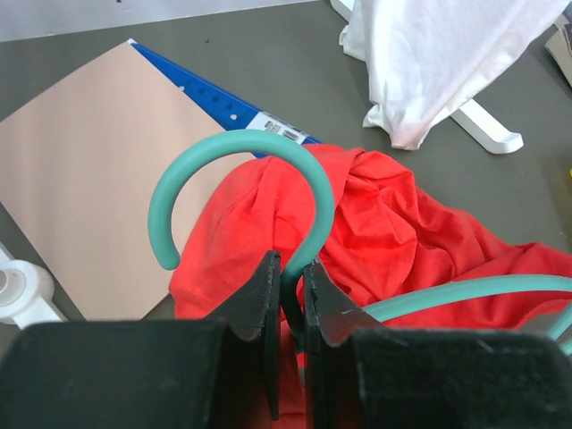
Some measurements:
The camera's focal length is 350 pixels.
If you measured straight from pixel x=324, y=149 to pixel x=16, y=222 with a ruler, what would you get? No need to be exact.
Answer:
34 centimetres.
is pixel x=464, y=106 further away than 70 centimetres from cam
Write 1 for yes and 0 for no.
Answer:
0
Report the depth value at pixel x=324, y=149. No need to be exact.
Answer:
35 centimetres.
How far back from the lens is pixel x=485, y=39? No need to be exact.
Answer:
30 centimetres.
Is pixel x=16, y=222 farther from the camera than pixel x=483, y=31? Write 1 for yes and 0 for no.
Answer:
1
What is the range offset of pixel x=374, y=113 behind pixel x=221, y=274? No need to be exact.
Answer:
14 centimetres.
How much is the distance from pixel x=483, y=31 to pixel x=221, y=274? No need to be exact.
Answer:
31 centimetres.
